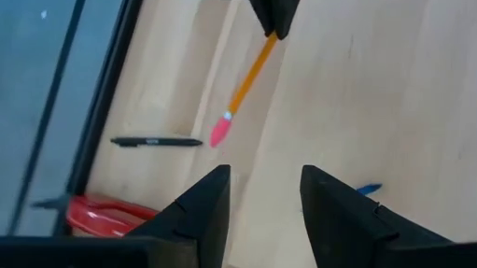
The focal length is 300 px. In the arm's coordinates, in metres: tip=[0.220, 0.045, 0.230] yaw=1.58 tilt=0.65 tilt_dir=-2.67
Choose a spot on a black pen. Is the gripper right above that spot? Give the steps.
Black pen: at (126, 141)
Going straight down, the gripper lands at: (320, 191)
Offset right in the picture ≈ -0.263 m
Offset up in the picture ≈ 0.070 m
Picture right, in the arm's axes = (cos(yaw), sin(yaw)) = (cos(1.58), sin(1.58)) = (-0.009, 1.000)
Picture up, in the arm's axes = (-sin(yaw), cos(yaw)) = (-1.000, -0.009)
Move = offset right × picture right + offset up × picture up = -0.263 × (-0.009, 1.000) + 0.070 × (-1.000, -0.009) = (-0.068, -0.264) m
Target = tip + move = (0.220, 0.045) + (-0.068, -0.264) = (0.152, -0.219) m
Distance to move = √((-0.068)² + (-0.264)²) = 0.273 m
Lined up (within 0.02 m)? 0.273 ≥ 0.02, so no
